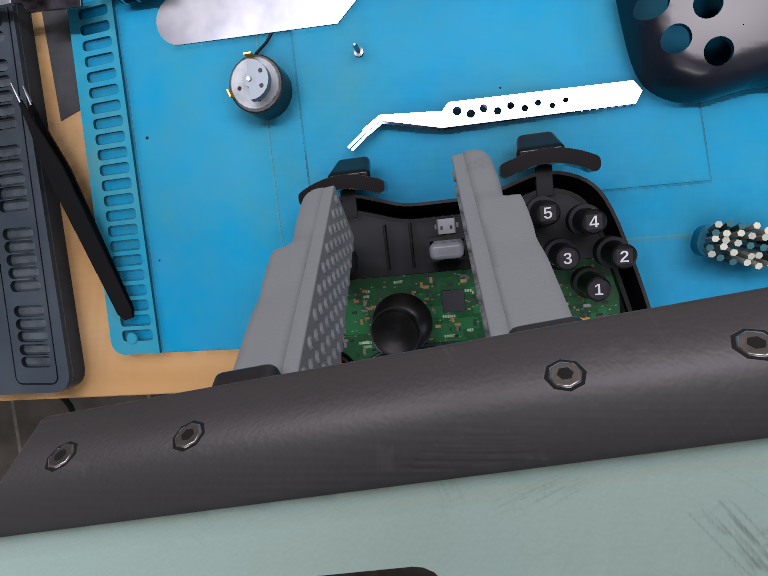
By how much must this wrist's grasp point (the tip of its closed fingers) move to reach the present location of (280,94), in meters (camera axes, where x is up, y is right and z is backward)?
(0.055, -0.049, -0.058)

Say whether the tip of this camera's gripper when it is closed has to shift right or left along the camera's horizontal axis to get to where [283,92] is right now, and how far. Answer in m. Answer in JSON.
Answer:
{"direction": "left", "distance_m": 0.048}

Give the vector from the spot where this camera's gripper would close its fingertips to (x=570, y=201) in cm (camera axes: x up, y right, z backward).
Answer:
(0.5, 6.4, -3.0)

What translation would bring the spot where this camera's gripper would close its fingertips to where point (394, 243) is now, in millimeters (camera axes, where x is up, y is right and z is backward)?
(-10, -1, -44)

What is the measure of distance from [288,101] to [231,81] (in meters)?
0.025

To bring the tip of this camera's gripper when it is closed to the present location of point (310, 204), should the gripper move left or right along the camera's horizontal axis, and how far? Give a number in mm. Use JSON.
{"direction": "left", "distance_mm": 26}

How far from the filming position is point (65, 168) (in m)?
0.232

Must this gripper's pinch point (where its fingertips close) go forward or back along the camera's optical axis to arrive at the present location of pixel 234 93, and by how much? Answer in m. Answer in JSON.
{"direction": "forward", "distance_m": 0.059}

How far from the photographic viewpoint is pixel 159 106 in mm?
230

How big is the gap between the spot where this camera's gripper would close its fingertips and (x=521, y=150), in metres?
0.062

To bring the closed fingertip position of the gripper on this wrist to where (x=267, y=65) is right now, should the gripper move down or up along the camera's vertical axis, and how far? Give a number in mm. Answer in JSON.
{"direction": "up", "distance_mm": 66}

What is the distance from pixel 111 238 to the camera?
0.239m

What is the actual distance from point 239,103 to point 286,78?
0.023 meters

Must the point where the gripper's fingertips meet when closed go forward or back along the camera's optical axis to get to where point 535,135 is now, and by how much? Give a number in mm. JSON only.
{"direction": "forward", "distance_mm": 40}

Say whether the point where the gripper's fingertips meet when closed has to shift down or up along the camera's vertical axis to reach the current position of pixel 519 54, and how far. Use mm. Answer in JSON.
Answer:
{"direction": "up", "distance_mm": 69}

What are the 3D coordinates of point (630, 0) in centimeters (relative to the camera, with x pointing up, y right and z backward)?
(10.8, 9.3, -18.4)

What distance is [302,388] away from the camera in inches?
2.70

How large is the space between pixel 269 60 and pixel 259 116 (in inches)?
0.92

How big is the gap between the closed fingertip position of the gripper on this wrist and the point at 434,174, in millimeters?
68

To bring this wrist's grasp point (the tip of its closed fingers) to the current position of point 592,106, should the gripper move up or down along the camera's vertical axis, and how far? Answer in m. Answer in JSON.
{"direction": "up", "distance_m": 0.046}
